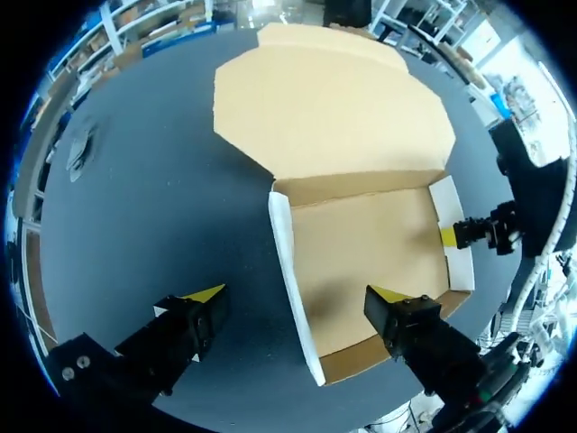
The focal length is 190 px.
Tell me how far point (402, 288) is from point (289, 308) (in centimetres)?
11.5

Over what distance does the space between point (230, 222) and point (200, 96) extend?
17.0cm

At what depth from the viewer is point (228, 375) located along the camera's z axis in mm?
123

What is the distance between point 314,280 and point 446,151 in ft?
0.691

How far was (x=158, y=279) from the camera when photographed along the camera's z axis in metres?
0.131

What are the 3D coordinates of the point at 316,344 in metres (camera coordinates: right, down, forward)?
(0.018, 0.107, 0.142)

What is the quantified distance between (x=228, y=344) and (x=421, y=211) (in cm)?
23.9

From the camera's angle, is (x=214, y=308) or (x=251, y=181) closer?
(x=214, y=308)

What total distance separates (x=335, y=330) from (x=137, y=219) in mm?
215

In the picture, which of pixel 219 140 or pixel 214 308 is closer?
pixel 214 308

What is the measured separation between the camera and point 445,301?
0.508 feet

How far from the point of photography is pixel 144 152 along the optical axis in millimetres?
151

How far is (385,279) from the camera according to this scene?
0.162m

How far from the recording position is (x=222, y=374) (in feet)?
0.401

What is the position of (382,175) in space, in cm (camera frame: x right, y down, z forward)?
(7.3, -4.0, 14.6)

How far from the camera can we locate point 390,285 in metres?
0.162

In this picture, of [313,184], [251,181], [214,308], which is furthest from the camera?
[251,181]

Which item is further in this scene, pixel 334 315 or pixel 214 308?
pixel 334 315

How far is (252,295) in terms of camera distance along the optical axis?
0.143 meters

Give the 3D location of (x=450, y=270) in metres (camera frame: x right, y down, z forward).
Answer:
(0.192, 0.059, 0.174)

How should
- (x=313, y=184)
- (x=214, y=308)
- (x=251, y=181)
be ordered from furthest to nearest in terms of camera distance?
1. (x=251, y=181)
2. (x=313, y=184)
3. (x=214, y=308)

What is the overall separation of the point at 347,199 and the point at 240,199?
97 mm

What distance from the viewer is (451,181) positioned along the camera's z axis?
163 mm
